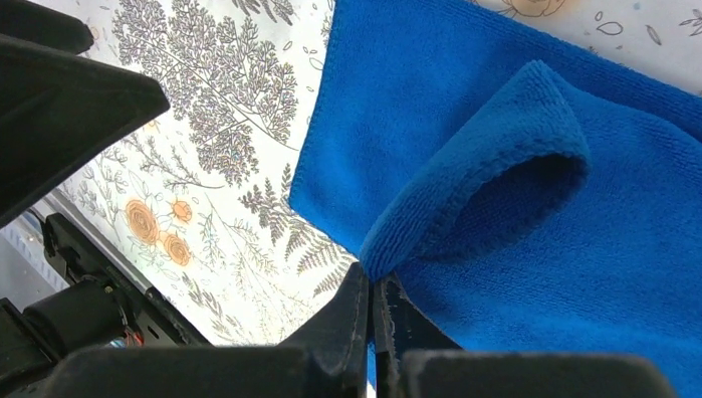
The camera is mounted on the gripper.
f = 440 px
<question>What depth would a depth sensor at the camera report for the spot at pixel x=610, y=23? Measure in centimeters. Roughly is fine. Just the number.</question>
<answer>16</answer>
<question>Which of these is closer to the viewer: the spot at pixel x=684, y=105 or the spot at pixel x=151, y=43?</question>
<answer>spot at pixel x=684, y=105</answer>
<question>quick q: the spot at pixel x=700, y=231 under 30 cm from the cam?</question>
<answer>Yep</answer>
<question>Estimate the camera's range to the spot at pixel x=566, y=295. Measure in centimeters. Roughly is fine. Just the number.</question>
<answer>19</answer>
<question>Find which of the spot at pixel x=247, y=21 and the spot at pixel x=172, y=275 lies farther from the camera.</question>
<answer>spot at pixel x=172, y=275</answer>
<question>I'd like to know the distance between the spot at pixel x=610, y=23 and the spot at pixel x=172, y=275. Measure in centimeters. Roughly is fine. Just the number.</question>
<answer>35</answer>
